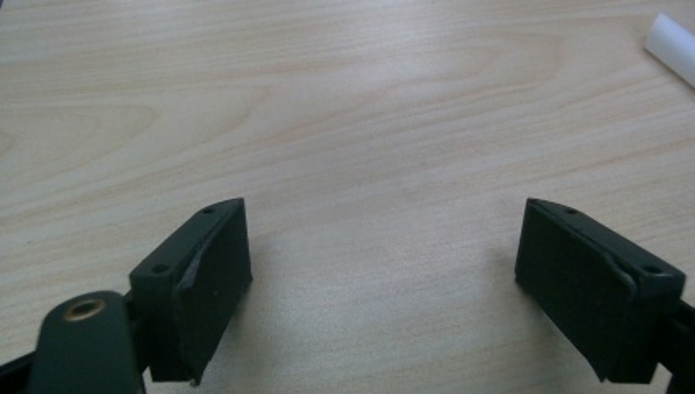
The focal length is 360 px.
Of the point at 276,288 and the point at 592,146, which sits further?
the point at 592,146

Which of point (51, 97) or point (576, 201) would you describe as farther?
point (51, 97)

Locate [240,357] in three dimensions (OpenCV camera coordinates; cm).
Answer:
(-2.9, 4.3, 9.6)

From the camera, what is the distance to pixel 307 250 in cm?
11.1

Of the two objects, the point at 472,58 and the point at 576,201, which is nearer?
the point at 576,201

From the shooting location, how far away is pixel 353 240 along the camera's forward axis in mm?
112

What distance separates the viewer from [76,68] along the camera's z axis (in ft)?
0.492

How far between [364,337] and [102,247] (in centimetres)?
8.6

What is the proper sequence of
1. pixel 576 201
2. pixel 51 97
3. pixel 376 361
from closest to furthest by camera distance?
pixel 376 361
pixel 576 201
pixel 51 97

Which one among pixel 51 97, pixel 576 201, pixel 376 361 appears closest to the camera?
pixel 376 361

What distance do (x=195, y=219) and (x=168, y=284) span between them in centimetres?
2.2

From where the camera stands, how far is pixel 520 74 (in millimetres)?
147

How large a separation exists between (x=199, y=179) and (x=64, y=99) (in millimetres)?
72

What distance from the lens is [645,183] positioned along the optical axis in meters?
0.122

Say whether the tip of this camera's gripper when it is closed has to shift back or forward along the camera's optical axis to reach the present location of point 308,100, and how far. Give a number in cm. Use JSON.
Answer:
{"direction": "forward", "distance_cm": 2.7}

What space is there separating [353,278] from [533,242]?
50 millimetres

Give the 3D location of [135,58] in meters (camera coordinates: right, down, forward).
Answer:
(-0.092, -0.060, 0.153)

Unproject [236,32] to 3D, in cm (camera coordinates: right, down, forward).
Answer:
(-5.0, -7.5, 16.1)

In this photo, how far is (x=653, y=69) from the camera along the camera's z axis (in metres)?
0.149

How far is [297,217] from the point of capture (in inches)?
4.57

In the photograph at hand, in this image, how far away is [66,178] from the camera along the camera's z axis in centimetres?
12.4

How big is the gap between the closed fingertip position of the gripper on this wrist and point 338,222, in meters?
0.013

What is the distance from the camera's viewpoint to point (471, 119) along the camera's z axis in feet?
0.445

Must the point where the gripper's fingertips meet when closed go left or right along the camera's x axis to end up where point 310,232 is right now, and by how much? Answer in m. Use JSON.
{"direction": "left", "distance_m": 0.021}

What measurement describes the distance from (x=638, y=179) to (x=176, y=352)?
14.9 centimetres

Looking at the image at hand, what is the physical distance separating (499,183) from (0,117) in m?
0.189

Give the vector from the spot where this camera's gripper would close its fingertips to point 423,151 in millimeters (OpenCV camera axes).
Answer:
(18, -24, 15)
